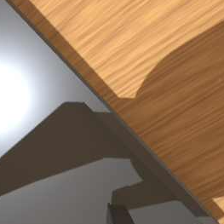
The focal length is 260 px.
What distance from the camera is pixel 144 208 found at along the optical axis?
0.13m

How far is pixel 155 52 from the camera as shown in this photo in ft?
0.36

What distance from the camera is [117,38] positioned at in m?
0.10

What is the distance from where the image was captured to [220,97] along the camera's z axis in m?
0.12

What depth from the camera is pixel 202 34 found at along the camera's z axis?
10.9 cm

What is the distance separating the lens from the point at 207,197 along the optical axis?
137 millimetres

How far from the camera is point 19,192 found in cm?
12.1

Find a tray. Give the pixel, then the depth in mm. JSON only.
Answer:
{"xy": [28, 157], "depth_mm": 115}
